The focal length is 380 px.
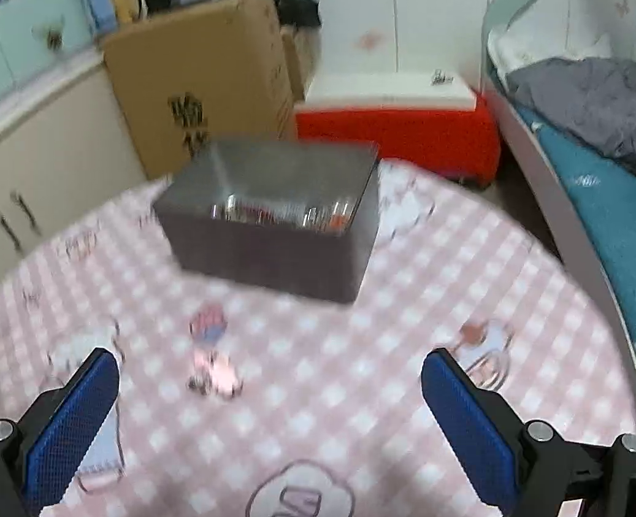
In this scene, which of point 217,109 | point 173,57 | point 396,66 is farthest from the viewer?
point 396,66

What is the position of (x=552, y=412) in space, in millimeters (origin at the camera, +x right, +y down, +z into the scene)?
(142, 90, 180)

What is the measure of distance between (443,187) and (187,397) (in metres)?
0.267

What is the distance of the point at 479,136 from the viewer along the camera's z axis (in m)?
1.258

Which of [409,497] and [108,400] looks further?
[409,497]

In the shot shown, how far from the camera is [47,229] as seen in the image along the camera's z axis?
0.735 meters

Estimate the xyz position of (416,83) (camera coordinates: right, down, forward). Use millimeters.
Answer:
(401, -669, 1330)

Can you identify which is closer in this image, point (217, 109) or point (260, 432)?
point (260, 432)

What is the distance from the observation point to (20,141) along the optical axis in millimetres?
621

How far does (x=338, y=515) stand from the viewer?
0.158 metres

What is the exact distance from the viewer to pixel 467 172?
138.3 centimetres

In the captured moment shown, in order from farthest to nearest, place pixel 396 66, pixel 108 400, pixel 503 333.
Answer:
pixel 396 66 → pixel 503 333 → pixel 108 400

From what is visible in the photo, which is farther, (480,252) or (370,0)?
(370,0)

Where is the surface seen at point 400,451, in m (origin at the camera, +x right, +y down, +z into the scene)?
(0.046, 0.102, 0.180)

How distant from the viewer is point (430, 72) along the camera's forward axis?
1.410 m

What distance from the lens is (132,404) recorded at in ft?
0.687

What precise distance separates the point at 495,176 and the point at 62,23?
1.716 metres

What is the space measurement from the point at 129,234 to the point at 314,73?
140.9cm

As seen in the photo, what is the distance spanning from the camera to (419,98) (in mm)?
1244

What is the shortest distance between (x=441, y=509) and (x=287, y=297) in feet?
0.562

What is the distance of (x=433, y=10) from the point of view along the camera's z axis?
123.6 cm

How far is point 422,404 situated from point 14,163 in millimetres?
877

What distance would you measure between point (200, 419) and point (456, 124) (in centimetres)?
131.3
